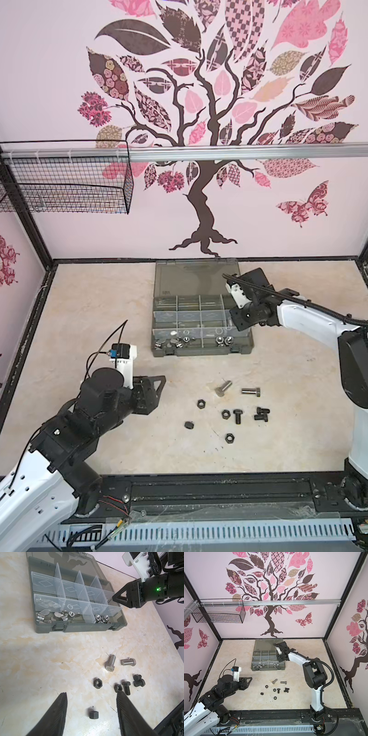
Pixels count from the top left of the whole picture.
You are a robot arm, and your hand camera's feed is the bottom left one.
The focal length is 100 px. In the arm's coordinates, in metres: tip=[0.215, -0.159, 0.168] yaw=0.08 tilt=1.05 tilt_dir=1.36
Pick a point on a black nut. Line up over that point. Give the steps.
Black nut: pixel (93, 714)
Going straight down, the gripper lands at: (55, 700)
Error right in the image ≈ 0.082 m
Error up in the image ≈ -0.026 m
Image right, in the arm's axes = (cos(yaw), sin(yaw)) = (cos(0.08), sin(0.08)) = (0.997, 0.080)
Image up, in the arm's axes = (-sin(yaw), cos(yaw)) = (-0.080, 0.997)
Move = error right × image right + error up × image up = 0.082 × (0.997, 0.080) + (-0.026) × (-0.080, 0.997) = (0.084, -0.019) m
Goal = tip + move = (0.215, -0.159) + (0.084, -0.019) = (0.299, -0.178) m
Distance to move = √(0.084² + (-0.019)²) = 0.086 m
Lined up before moving (within 0.02 m)? 0.086 ≥ 0.02, so no
